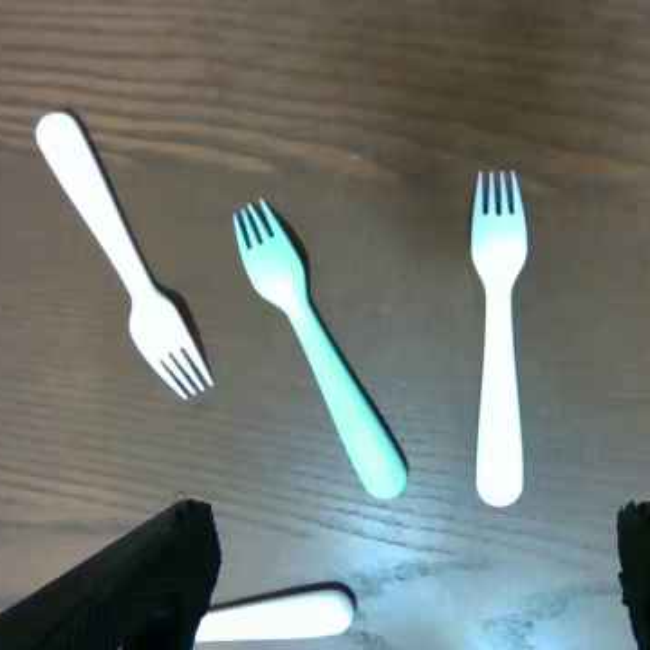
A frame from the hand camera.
planar fingertip move to the white handle seen at (64, 143) - Left: 6.9in, up: 1.0in.
fingertip distance (the white fork seen at (159, 333)) - 9.1in.
gripper advance to level with the white handle seen at (64, 143) - 9.2in.
